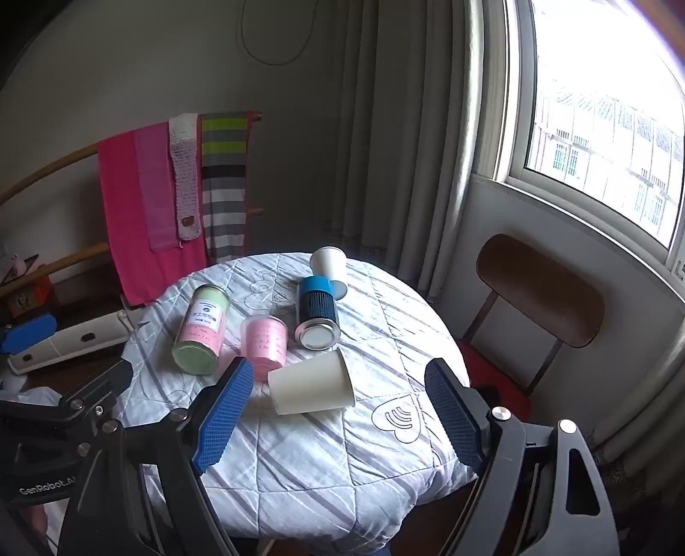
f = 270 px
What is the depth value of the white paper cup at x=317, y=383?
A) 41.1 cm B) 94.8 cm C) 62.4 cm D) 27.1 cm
D)
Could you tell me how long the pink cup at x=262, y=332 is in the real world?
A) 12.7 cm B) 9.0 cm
B)
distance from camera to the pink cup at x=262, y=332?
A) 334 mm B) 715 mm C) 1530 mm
A)
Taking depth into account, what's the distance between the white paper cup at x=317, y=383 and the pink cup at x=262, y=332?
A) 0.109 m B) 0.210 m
A)
